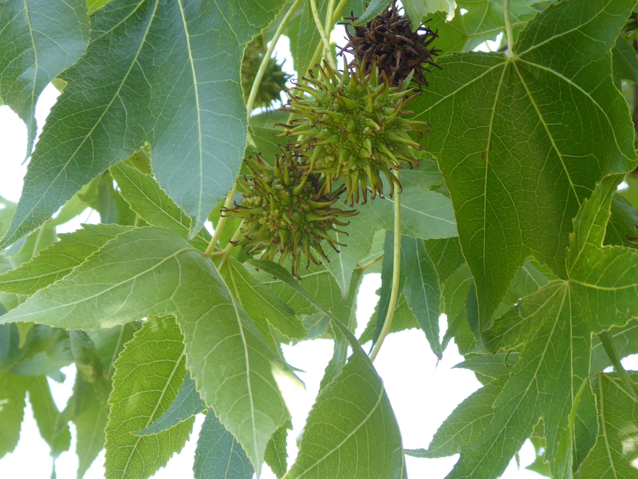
Prompt: the brown dried seed pod near column 392, row 48 how wide
(Unit: mm) Leave out the unit.
Response: 22

